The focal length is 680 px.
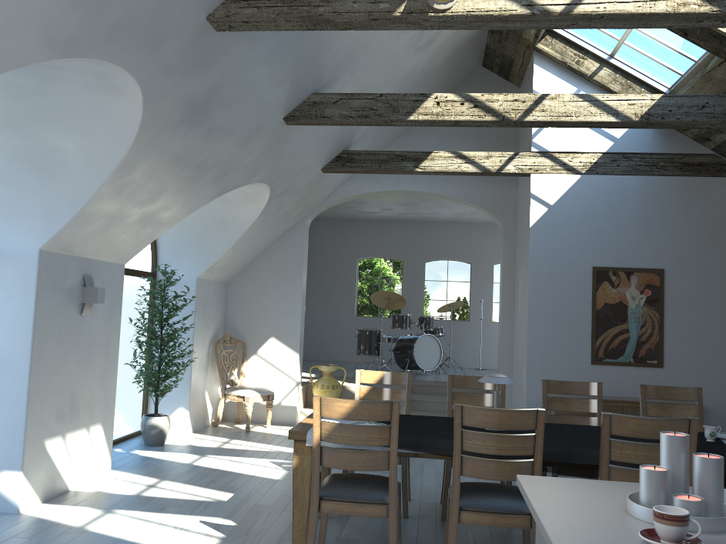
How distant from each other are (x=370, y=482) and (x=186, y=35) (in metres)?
2.75

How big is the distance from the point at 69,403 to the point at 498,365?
5355 mm

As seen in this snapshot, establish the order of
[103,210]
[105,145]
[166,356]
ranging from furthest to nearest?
[166,356] > [103,210] > [105,145]

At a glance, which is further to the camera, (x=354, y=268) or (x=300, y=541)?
(x=354, y=268)

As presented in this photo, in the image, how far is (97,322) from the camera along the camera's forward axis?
18.4 ft

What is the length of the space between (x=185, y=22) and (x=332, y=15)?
2.68 ft

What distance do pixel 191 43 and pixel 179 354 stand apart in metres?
4.18

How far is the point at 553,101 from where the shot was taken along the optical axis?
559 centimetres

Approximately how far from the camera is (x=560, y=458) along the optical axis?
3891 millimetres

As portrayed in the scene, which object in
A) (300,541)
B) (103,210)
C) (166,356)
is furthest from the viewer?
(166,356)

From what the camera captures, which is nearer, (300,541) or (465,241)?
(300,541)

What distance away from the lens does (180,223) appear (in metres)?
7.80

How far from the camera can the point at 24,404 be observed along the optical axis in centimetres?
469

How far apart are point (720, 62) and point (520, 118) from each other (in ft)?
5.93

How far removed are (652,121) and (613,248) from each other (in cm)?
213

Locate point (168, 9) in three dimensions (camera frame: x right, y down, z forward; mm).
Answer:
(-1025, -1387, 3581)

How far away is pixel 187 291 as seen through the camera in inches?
313

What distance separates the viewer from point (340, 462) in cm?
364

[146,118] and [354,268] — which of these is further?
[354,268]

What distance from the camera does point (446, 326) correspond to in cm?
1387

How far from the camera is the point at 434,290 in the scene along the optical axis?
14.1 metres

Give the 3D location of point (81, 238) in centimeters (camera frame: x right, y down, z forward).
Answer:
(-210, -25, 506)

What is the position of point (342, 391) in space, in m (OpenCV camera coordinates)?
(-0.29, 1.67, 9.56)
